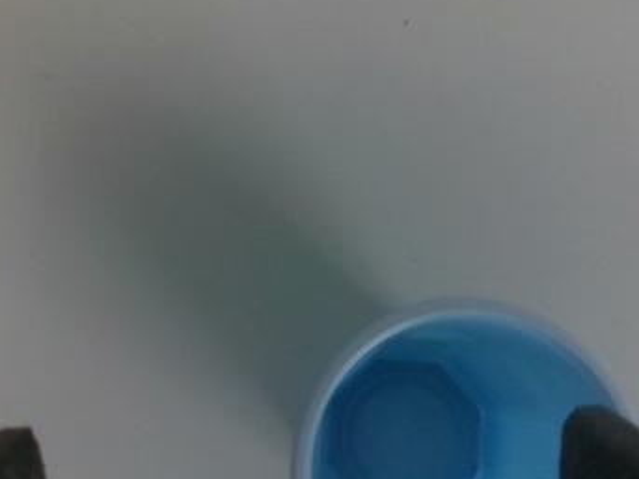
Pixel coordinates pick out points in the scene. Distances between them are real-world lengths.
* **est. distance the spot at [28, 21] to the spot at [360, 280]:** 129 millimeters.
* **estimated 3D distance, the spot at [585, 75] to the spot at [151, 345]:** 159 millimeters.
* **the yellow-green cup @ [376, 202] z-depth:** No yellow-green cup in view.
* **cup pixel:** [451, 450]
